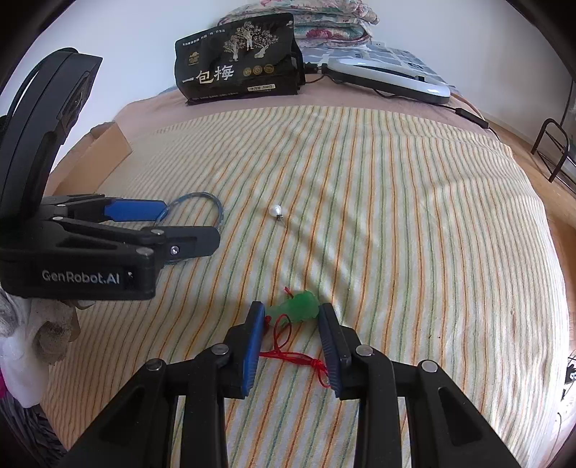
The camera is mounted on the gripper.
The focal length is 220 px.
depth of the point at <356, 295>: 121 mm
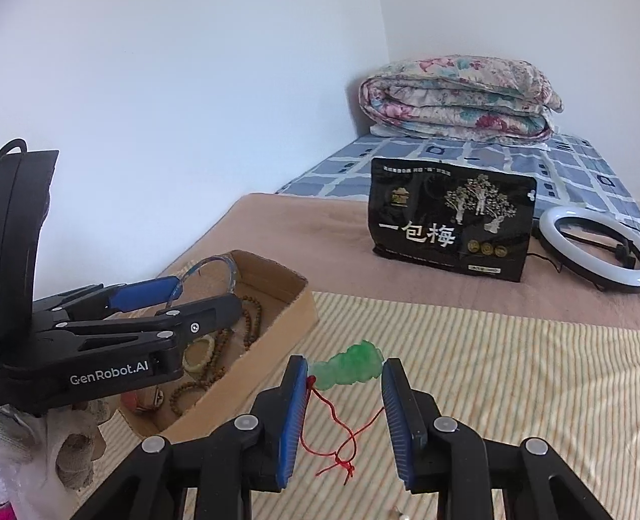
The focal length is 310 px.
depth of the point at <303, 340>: 368 mm
